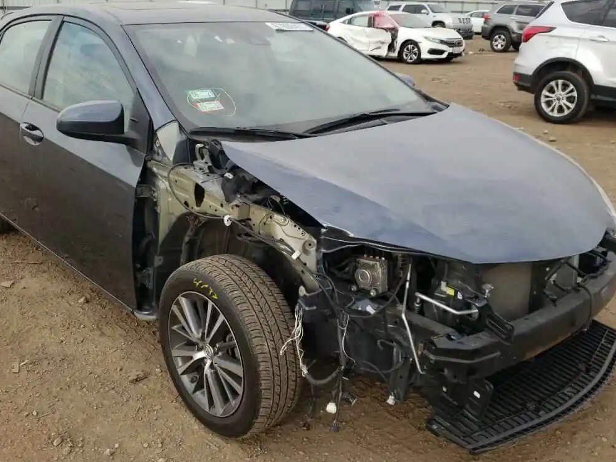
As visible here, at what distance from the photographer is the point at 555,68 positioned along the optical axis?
8.96m

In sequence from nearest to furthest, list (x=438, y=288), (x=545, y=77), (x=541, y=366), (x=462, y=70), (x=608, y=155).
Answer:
(x=438, y=288)
(x=541, y=366)
(x=608, y=155)
(x=545, y=77)
(x=462, y=70)

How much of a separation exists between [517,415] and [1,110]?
3346 mm

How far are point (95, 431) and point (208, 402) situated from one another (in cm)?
52

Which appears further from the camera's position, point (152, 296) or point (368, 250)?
point (152, 296)

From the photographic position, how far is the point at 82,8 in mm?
3473

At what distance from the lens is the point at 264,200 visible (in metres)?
2.56

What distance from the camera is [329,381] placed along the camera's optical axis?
255 cm

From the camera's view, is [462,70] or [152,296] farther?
[462,70]

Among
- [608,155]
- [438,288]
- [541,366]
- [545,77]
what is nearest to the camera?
[438,288]

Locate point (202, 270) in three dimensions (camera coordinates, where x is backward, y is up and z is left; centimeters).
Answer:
(-263, -16, 44)

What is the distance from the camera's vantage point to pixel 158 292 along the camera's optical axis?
3.05 metres

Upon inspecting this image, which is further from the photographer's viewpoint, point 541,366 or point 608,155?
point 608,155

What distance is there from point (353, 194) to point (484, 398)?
0.87 metres

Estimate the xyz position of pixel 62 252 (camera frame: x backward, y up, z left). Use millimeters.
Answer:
(-3551, -124, 1391)

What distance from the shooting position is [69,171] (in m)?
3.22

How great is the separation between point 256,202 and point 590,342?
1700mm

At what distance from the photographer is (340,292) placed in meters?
2.33

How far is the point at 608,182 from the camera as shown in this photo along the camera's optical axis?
6.36 meters

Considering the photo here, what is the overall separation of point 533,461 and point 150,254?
1934 mm

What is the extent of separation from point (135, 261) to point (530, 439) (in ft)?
6.43

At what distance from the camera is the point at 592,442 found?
2784mm

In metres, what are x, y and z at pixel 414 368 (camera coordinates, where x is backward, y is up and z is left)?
(-2.22, -0.48, -0.37)
